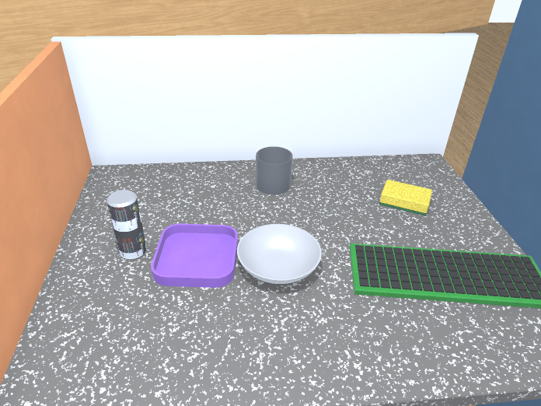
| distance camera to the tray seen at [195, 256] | 86.4 cm |
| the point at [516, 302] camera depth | 77.5 cm |
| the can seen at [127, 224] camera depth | 80.3 cm |
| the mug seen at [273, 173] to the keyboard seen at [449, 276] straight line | 43.3 cm |
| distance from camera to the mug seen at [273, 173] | 101.8 cm |
